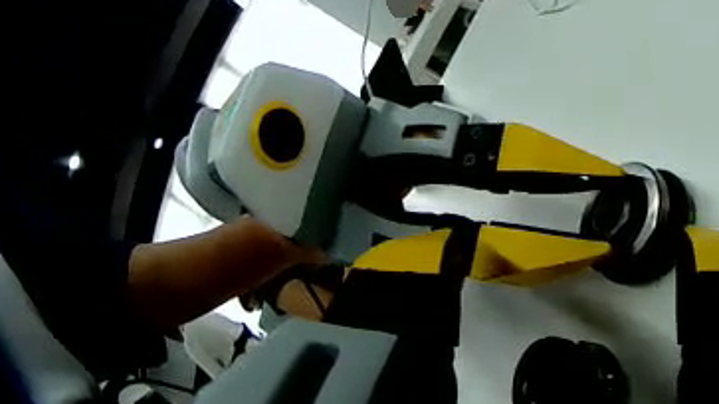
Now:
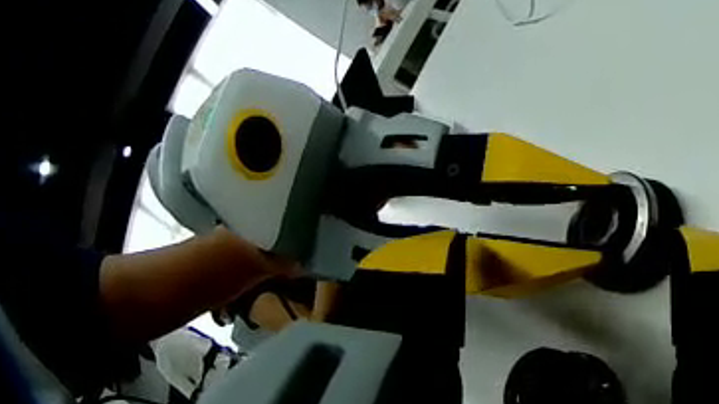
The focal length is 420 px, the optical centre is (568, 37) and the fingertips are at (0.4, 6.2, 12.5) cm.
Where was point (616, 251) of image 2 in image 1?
[625, 242]
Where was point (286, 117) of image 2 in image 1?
[308, 109]
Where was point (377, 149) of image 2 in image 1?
[398, 139]
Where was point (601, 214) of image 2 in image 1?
[613, 205]
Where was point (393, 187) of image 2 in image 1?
[416, 175]
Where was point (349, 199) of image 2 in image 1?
[371, 187]
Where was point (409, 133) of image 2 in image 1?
[429, 123]
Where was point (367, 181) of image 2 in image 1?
[390, 170]
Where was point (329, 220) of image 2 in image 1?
[351, 209]
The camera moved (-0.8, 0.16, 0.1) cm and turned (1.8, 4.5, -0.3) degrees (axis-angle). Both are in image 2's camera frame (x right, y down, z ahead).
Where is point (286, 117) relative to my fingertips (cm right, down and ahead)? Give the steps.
In image 1: (308, 109)
Lens distortion: too large to triangulate
Depth ≈ 13.2 cm
Right of the camera ≈ -10.8 cm
Down from the camera ≈ 3.1 cm
From the fingertips = (right, down, depth) - fingertips = (-10.8, 3.1, 13.2) - (0.4, 6.2, 12.5) = (-11.2, -3.1, 0.7) cm
Is that point where the fingertips would close? no
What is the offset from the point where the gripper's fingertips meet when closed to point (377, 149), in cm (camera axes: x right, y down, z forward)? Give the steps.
In image 1: (398, 139)
Lens distortion: too large to triangulate
Depth ≈ 16.3 cm
Right of the camera ≈ -8.2 cm
Down from the camera ≈ 4.8 cm
From the fingertips = (right, down, depth) - fingertips = (-8.2, 4.8, 16.3) - (0.4, 6.2, 12.5) = (-8.6, -1.4, 3.8) cm
Is that point where the fingertips would close? no
